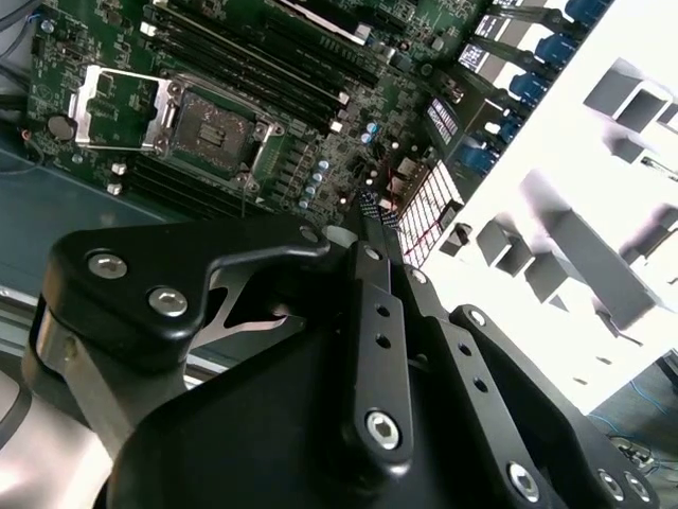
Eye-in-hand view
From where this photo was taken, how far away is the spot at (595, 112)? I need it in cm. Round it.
34
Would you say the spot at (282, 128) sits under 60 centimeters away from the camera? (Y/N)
Y.
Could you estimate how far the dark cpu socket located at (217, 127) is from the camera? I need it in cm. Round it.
34
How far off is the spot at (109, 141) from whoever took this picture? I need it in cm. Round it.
35
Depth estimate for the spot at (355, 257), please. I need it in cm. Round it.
12
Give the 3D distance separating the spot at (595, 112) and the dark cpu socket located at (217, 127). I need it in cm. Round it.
31
